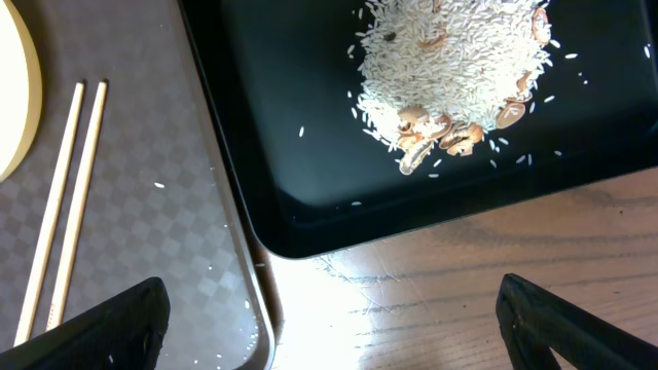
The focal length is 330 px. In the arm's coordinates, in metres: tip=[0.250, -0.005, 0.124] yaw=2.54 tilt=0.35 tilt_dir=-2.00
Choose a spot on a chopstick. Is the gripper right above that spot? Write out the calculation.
Chopstick: pixel (44, 243)
Spot straight below the gripper: (339, 217)
Error right in the image ≈ -0.221 m
Error up in the image ≈ -0.024 m
Image right, in the arm's axes = (cos(yaw), sin(yaw)) = (cos(2.54), sin(2.54)) = (-0.824, 0.566)
Image up, in the arm's axes = (-sin(yaw), cos(yaw)) = (-0.566, -0.824)
Move = error right · image right + error up · image up = -0.221 · (-0.824, 0.566) + (-0.024) · (-0.566, -0.824) = (0.196, -0.105) m
New position = tip + move = (0.250, -0.005) + (0.196, -0.105) = (0.446, -0.110) m
Length of the move = √(0.196² + (-0.105)²) = 0.222 m
Lined up (within 0.02 m)? 0.222 ≥ 0.02, so no
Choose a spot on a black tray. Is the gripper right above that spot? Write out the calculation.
Black tray: pixel (278, 71)
Spot straight below the gripper: (339, 217)
Error right in the image ≈ -0.042 m
Error up in the image ≈ 0.098 m
Image right, in the arm's axes = (cos(yaw), sin(yaw)) = (cos(2.54), sin(2.54)) = (-0.824, 0.566)
Image up, in the arm's axes = (-sin(yaw), cos(yaw)) = (-0.566, -0.824)
Move = error right · image right + error up · image up = -0.042 · (-0.824, 0.566) + 0.098 · (-0.566, -0.824) = (-0.021, -0.105) m
New position = tip + move = (0.250, -0.005) + (-0.021, -0.105) = (0.229, -0.110) m
Length of the move = √((-0.021)² + (-0.105)²) = 0.107 m
Lined up (within 0.02 m)? 0.107 ≥ 0.02, so no
